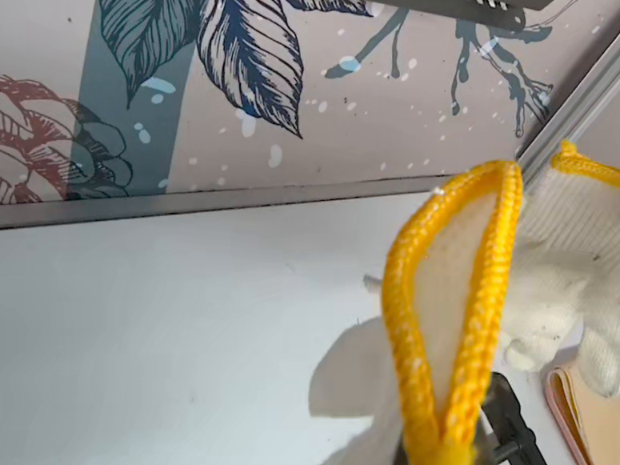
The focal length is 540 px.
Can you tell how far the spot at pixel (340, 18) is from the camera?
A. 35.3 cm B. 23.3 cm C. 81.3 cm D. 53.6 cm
D
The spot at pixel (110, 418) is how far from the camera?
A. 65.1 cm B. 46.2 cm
B
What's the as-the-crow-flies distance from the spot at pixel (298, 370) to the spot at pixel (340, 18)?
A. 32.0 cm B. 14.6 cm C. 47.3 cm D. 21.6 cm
A
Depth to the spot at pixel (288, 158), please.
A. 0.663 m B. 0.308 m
A
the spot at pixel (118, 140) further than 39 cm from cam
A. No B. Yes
B
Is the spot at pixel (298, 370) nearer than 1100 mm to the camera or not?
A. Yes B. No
A
